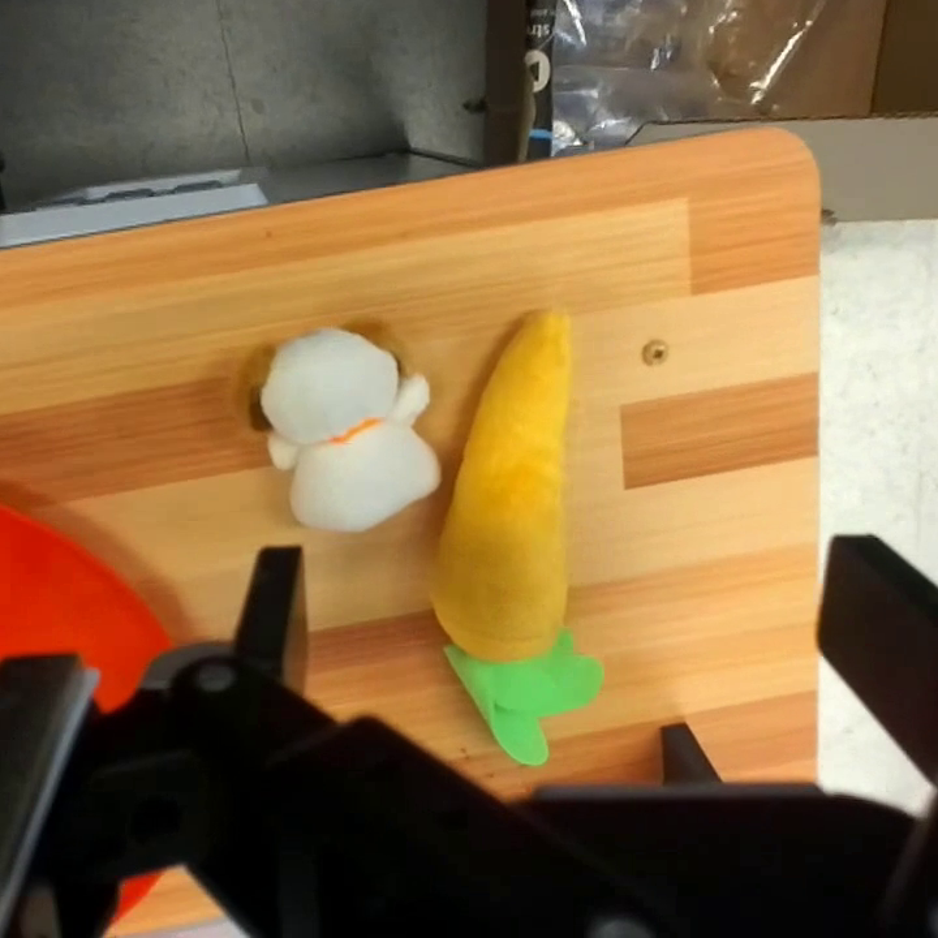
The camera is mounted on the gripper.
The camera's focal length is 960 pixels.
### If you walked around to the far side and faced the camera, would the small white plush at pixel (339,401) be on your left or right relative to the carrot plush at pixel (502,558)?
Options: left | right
right

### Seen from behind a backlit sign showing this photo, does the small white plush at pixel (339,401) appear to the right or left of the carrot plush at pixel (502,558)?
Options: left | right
right

